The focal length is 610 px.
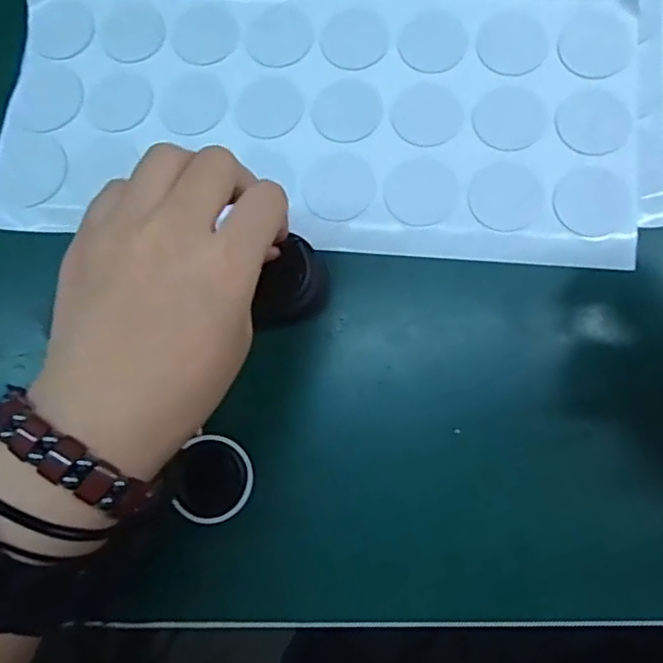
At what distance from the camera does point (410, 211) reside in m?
0.29

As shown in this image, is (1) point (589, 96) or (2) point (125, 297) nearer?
(2) point (125, 297)

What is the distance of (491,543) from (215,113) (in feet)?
0.89

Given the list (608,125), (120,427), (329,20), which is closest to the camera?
(120,427)

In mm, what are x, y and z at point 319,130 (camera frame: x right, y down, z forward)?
(-6, -104, 306)

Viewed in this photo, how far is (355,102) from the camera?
305mm

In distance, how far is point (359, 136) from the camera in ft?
0.99

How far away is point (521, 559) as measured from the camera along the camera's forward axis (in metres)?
0.32

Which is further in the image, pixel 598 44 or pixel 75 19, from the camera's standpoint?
pixel 75 19

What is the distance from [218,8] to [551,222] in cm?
21.3

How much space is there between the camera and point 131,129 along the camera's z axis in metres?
0.32

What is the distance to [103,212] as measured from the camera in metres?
0.23

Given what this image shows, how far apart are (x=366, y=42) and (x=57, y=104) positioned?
16.8 centimetres

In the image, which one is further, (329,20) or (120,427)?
(329,20)

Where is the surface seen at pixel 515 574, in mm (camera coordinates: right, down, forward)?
(98, 127, 324)

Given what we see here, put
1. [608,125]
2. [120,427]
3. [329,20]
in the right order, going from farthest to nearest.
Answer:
[329,20]
[608,125]
[120,427]

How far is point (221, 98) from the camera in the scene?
31.7 cm

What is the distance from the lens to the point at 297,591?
0.31 meters

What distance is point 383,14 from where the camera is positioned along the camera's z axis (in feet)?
1.01

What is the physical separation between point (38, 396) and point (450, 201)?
19.2 centimetres

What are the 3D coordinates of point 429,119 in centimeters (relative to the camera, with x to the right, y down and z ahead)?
(5.0, -10.8, 29.7)

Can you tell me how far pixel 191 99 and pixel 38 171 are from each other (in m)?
0.09

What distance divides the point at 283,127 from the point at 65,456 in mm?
187
